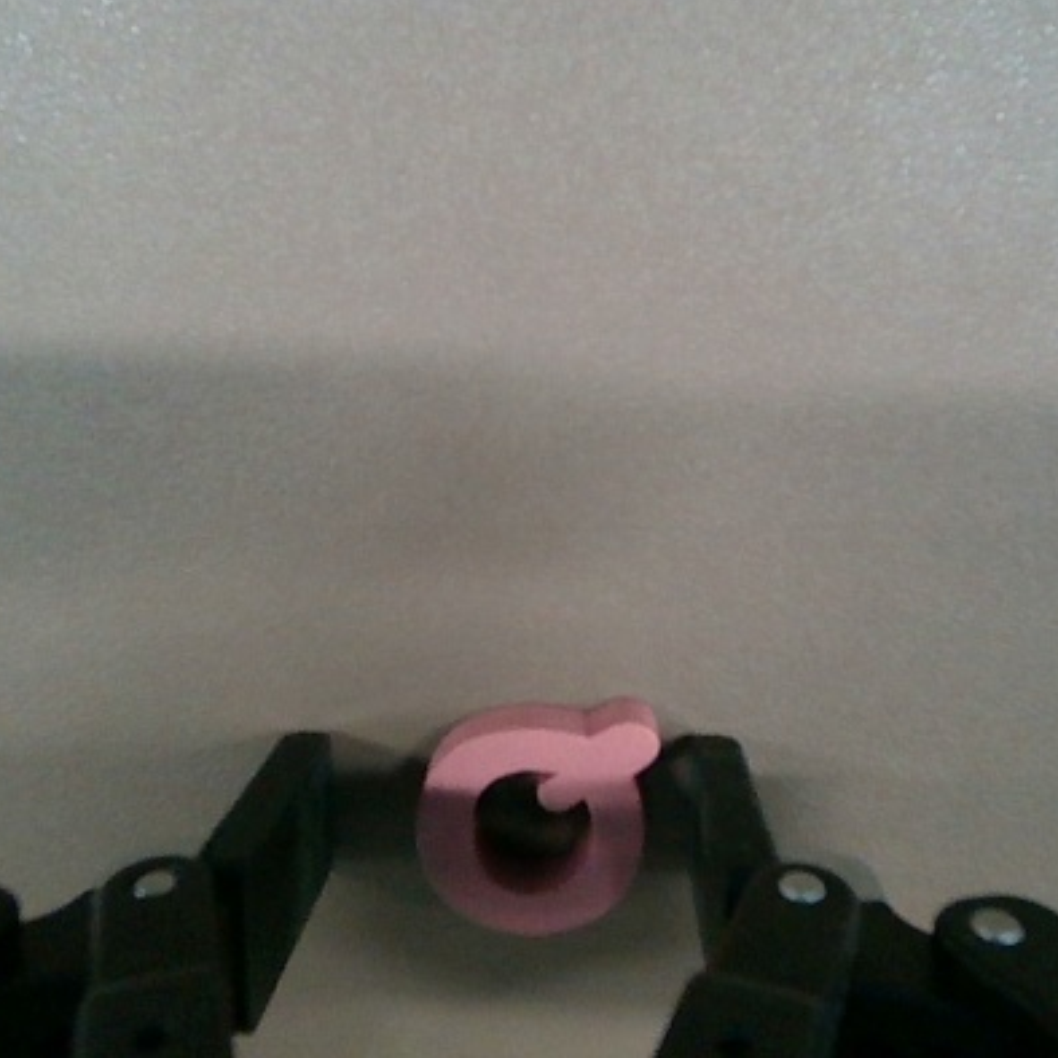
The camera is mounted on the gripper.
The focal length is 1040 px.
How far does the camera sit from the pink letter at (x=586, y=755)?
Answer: 14.2 centimetres
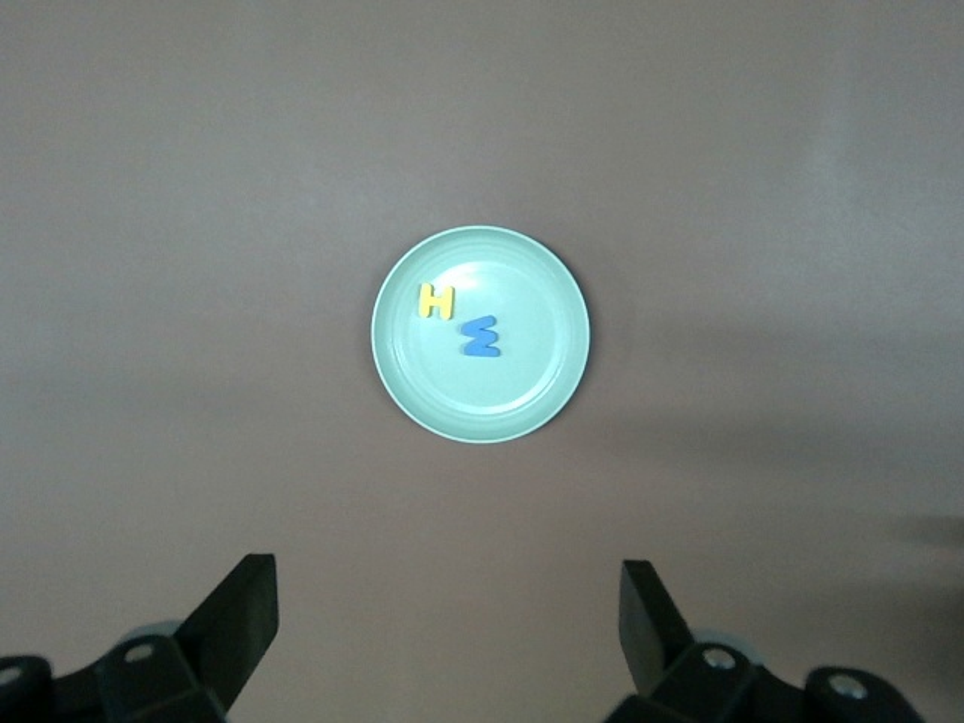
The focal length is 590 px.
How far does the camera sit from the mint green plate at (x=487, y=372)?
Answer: 55.7 centimetres
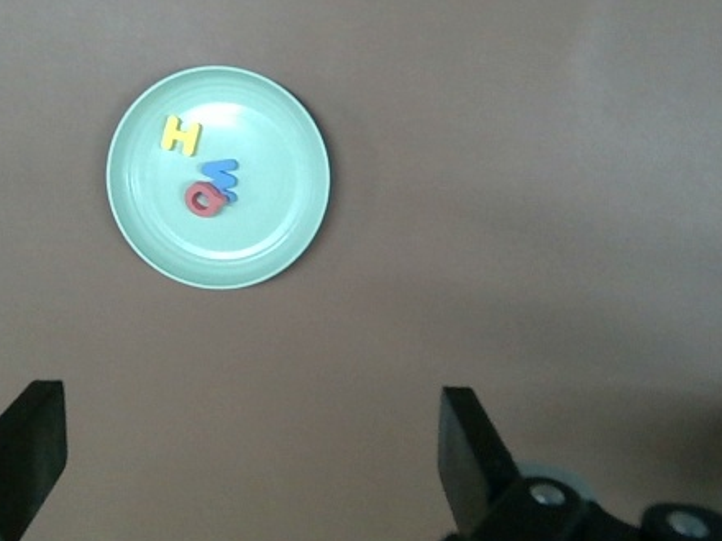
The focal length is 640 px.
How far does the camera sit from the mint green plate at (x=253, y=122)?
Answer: 57.9 centimetres
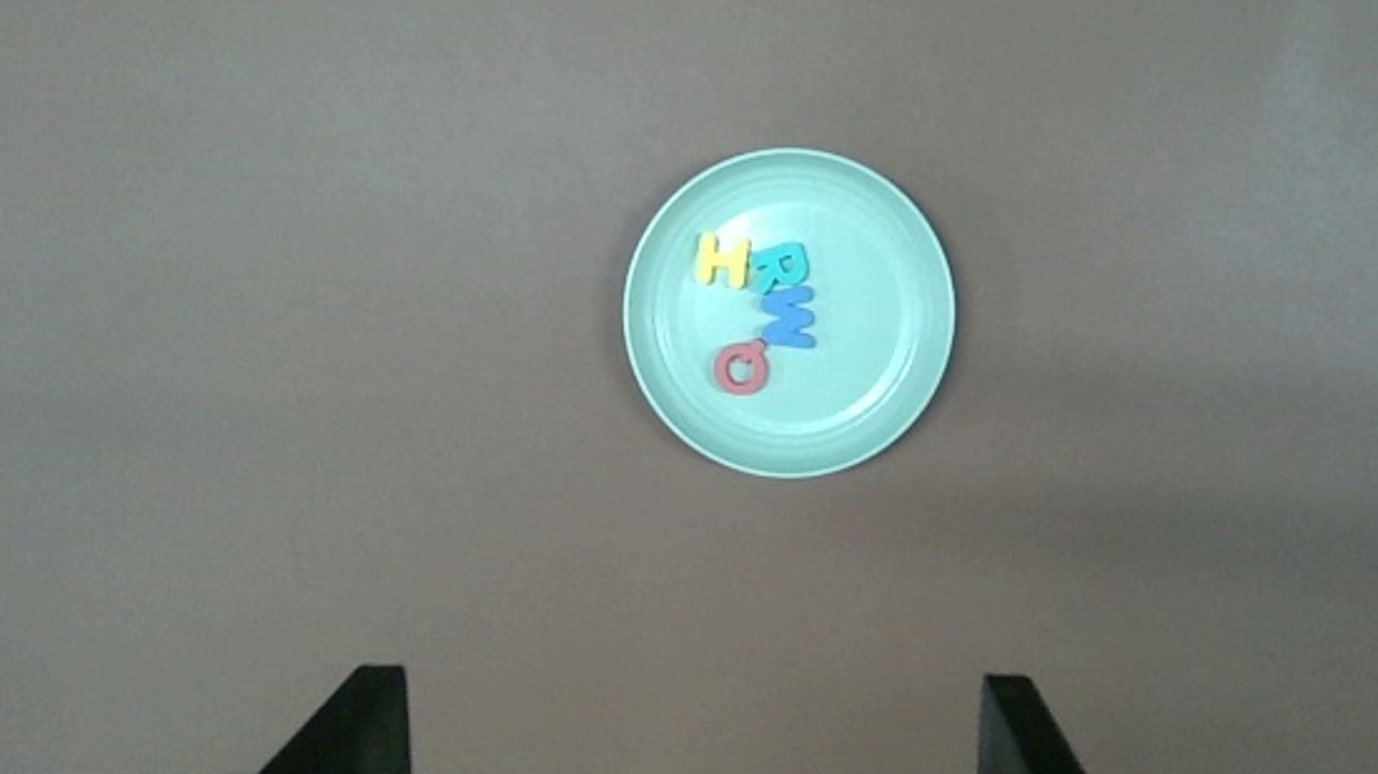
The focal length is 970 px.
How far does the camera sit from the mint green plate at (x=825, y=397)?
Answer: 61.0 centimetres
